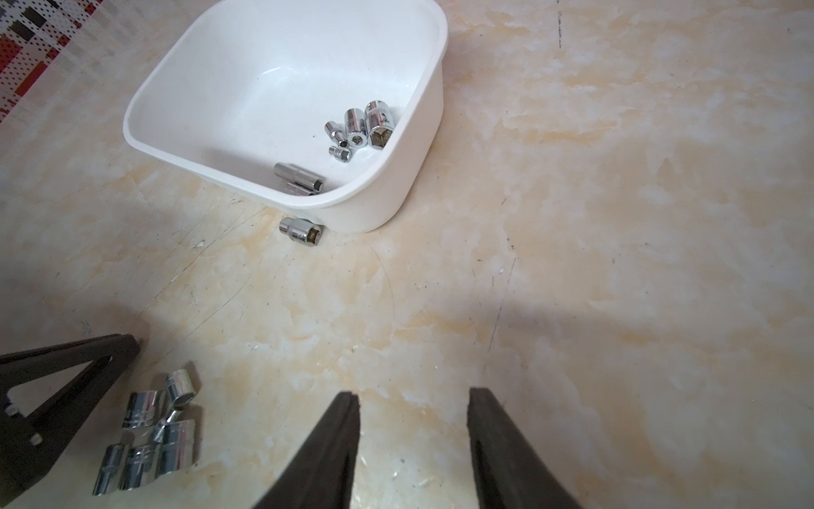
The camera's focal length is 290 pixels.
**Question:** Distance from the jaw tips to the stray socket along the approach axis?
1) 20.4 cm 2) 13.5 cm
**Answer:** 2) 13.5 cm

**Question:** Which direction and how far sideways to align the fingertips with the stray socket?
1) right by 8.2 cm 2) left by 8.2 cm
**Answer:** 2) left by 8.2 cm

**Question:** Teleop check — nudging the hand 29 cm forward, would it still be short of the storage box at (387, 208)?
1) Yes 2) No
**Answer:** 2) No

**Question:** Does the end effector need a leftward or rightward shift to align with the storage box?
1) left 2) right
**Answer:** 1) left

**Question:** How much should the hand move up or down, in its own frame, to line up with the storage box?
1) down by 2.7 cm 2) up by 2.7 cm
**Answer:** 2) up by 2.7 cm

